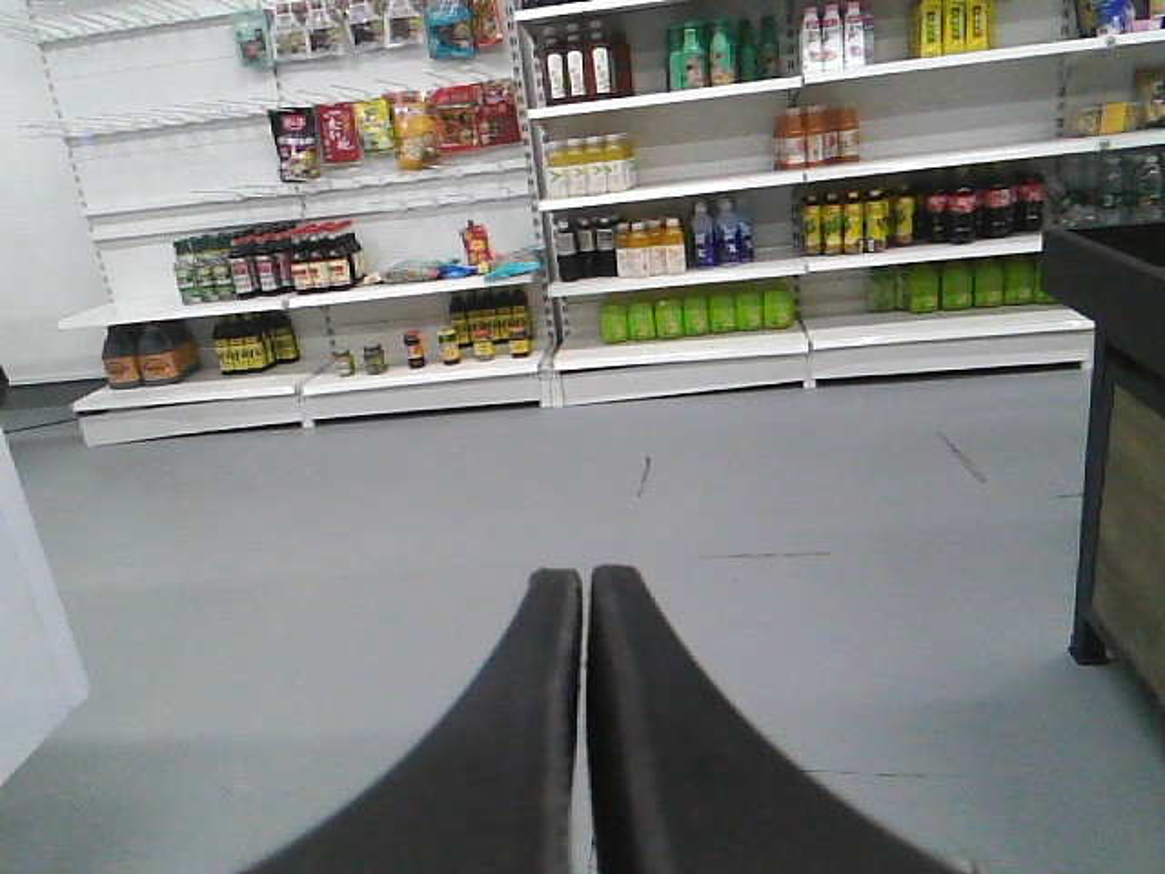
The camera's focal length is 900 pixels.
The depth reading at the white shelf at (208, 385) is 3434 millimeters.
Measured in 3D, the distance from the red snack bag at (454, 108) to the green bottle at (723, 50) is 981 millimeters.
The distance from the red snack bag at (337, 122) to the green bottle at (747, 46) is 1468 millimeters.
